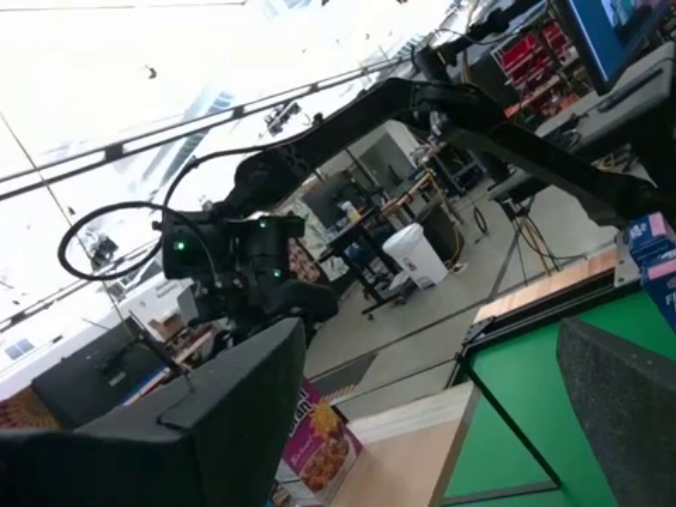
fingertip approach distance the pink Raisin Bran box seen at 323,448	0.255 metres
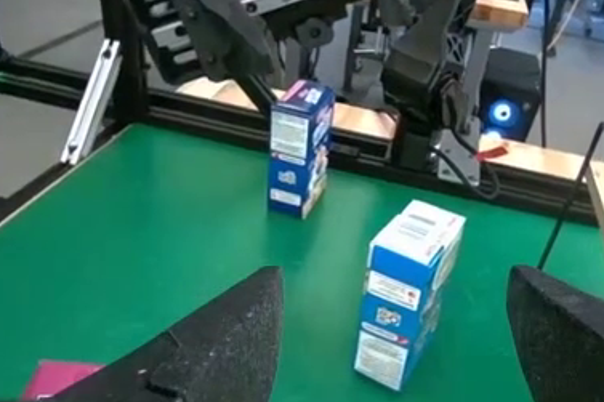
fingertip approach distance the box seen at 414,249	0.206 metres
